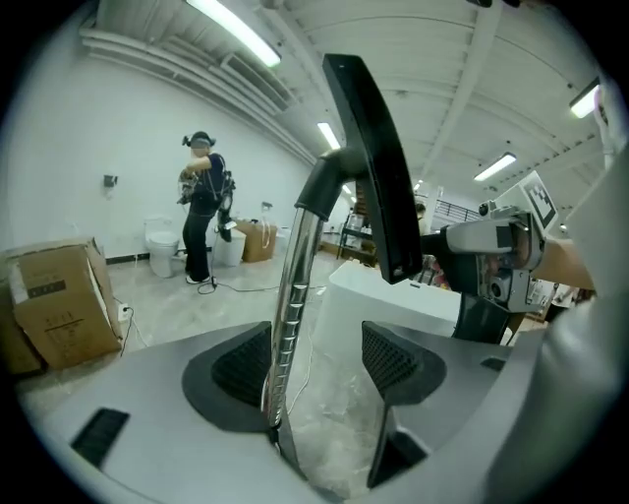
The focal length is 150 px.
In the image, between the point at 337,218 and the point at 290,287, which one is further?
the point at 337,218

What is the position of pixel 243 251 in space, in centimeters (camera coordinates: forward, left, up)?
(215.3, 112.8, -2.0)

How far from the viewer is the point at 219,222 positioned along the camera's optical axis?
1552mm

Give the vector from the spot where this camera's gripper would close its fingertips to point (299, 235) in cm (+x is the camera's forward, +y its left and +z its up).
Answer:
(2.5, 2.4, 6.7)

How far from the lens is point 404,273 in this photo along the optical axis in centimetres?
14.1

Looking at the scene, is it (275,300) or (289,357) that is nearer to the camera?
(289,357)

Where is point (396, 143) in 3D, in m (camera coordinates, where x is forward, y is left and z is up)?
(0.111, -0.074, 0.100)

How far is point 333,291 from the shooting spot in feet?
3.124

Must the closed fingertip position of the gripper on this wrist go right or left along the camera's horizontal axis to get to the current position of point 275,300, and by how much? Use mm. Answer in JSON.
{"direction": "left", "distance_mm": 449}

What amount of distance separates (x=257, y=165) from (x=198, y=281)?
2.405m

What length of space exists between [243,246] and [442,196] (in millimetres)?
9489

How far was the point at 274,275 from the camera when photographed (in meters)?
2.127

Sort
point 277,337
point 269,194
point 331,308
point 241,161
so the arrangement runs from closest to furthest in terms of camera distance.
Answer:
point 277,337 < point 331,308 < point 241,161 < point 269,194

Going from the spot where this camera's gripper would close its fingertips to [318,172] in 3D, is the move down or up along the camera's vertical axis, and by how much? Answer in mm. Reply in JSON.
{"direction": "up", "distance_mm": 125}

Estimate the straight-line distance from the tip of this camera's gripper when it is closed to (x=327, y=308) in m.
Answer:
0.942

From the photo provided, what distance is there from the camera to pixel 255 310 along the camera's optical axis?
1.283 metres

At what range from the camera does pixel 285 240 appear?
3.296m

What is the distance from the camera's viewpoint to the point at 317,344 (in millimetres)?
1039

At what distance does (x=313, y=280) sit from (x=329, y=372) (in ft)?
4.956

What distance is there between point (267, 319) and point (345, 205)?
4532 millimetres

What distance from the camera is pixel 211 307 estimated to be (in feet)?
3.697

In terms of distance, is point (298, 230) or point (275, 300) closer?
point (298, 230)

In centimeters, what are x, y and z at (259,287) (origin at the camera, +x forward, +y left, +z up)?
(169.1, 67.9, -45.2)

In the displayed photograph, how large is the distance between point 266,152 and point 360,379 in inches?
148.36

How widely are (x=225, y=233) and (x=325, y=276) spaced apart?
1.691 meters

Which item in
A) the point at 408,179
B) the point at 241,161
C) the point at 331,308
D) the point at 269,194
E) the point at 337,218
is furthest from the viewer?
the point at 337,218

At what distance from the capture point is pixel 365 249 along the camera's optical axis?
4.094 metres
